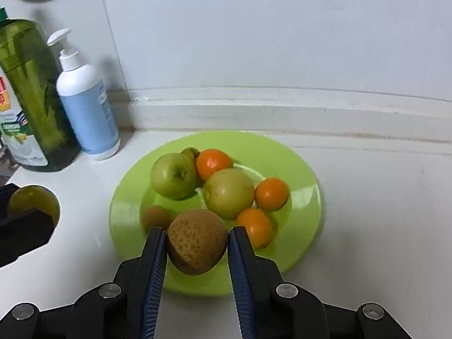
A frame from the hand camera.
nearer the camera, the small kiwi or the white pump bottle at <85, 104>	the small kiwi
the brown russet pear breadth	27 mm
the lime green plate range from camera	308 mm
the green dish soap bottle at <21, 100> camera distance	321 mm
